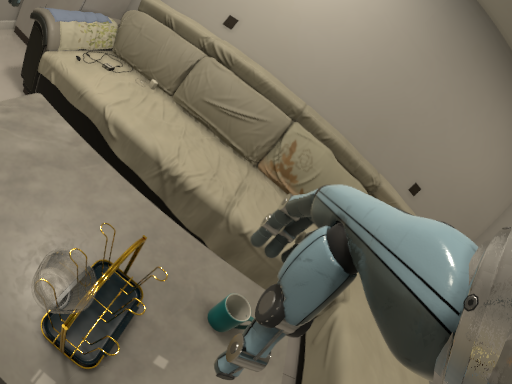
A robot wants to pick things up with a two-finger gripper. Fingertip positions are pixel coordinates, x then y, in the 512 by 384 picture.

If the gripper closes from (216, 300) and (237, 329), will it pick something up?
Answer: Yes

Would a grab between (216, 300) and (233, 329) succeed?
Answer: Yes

